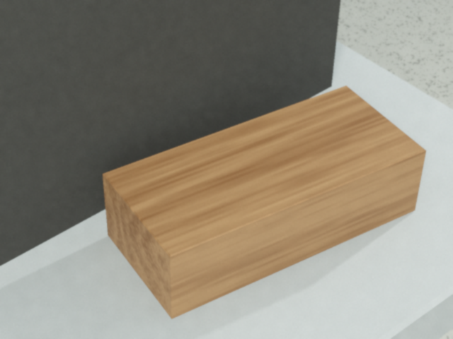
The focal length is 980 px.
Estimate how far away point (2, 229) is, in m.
0.392
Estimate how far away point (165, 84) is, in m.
0.416
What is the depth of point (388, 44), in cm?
202.8
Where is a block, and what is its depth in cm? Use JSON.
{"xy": [260, 197], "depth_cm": 38.4}
